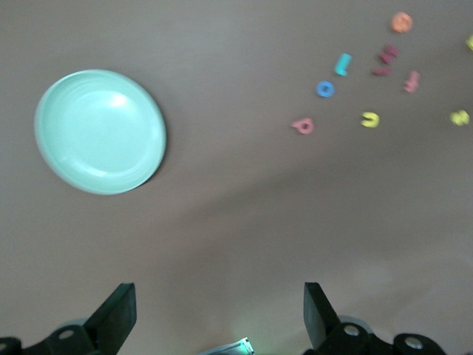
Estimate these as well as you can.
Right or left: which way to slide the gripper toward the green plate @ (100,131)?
Left.
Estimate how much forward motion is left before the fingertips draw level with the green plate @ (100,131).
12.7 inches.
